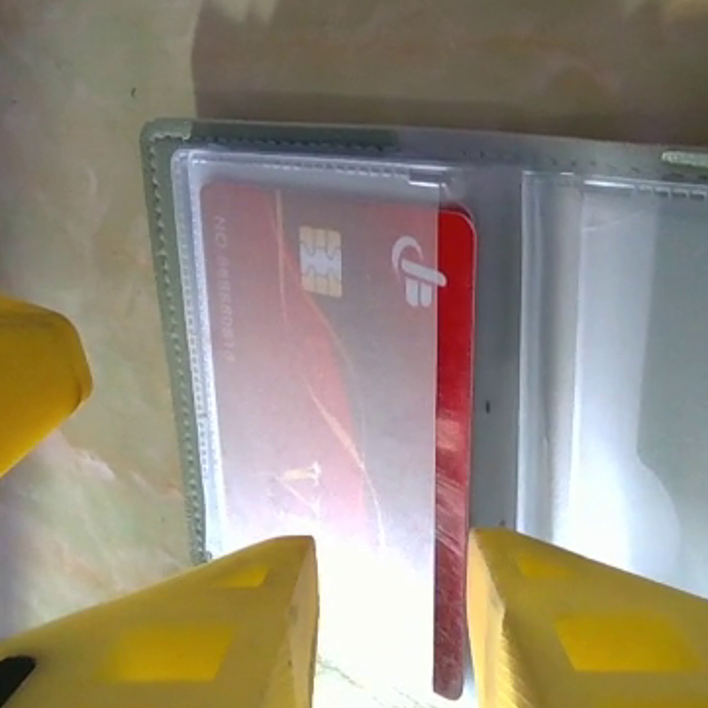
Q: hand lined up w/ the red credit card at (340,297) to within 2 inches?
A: Yes.
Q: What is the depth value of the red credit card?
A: 4.8 inches.
